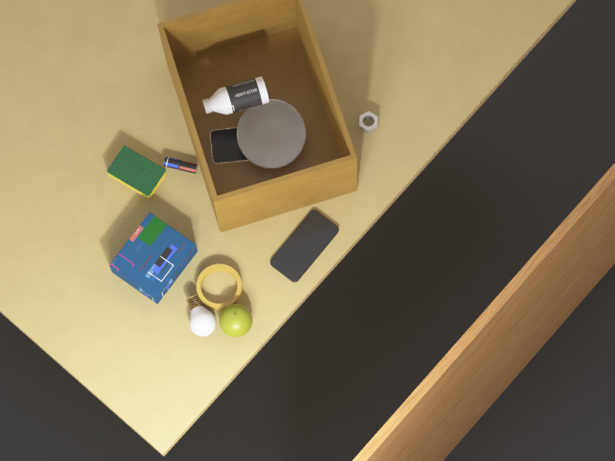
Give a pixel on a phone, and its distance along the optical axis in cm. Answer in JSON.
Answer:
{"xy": [304, 246], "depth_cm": 447.1}

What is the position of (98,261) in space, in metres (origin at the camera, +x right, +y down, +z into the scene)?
(-0.437, 0.065, 4.480)

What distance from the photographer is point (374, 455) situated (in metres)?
4.082

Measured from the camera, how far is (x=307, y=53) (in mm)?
4549

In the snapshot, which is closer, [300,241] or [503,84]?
[300,241]

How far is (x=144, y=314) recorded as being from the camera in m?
4.446

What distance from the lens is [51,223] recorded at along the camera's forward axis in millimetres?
4505

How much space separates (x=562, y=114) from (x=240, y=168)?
4.267 ft

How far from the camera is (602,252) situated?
497.5cm

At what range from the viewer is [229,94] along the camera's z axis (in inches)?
174.71

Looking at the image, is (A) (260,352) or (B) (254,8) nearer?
(B) (254,8)

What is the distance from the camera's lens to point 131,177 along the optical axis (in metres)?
4.498

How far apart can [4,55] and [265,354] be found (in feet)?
3.820

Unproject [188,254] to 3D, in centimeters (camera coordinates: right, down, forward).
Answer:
(-24.5, 5.0, 442.8)

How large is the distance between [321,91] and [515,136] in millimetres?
1139

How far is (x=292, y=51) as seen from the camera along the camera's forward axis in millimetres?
4599

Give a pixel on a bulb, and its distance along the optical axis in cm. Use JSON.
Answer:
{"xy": [200, 317], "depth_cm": 438.5}

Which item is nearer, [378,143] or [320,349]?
[378,143]

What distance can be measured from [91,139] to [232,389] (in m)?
1.030
